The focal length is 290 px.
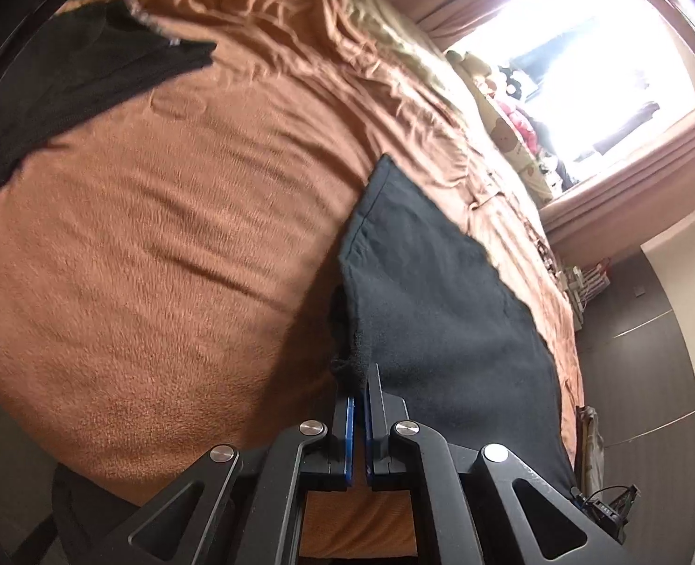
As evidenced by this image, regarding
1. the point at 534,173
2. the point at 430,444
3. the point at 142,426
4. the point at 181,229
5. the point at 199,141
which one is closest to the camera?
the point at 430,444

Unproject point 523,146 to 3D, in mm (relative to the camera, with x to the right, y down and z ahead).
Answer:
(1062, -842, 1364)

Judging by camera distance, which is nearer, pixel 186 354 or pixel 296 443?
pixel 296 443

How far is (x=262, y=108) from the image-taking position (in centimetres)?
25.5

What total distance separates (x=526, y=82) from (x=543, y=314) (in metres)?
1.906

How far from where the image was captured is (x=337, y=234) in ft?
0.795

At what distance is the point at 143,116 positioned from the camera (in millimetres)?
159

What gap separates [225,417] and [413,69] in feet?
3.338

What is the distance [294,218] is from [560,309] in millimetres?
871

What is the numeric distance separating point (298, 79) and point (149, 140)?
0.895ft

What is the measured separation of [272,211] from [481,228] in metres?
0.468

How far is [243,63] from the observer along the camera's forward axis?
0.276 metres

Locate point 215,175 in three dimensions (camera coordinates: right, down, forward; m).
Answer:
(-0.098, -0.080, 0.186)

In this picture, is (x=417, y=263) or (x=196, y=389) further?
(x=417, y=263)

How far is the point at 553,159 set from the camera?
1457 mm

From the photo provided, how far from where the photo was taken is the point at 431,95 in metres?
0.752

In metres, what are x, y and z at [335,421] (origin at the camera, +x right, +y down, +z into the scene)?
(-0.004, 0.044, 0.084)

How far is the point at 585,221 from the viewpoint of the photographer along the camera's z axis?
54.04 inches

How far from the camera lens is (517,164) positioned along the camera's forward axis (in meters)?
1.442

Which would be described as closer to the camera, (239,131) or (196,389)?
(196,389)

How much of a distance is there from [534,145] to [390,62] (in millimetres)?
1316

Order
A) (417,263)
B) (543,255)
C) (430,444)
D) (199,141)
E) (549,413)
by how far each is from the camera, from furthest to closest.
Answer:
(543,255), (549,413), (417,263), (199,141), (430,444)

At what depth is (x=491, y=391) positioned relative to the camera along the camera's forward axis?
28.0 centimetres
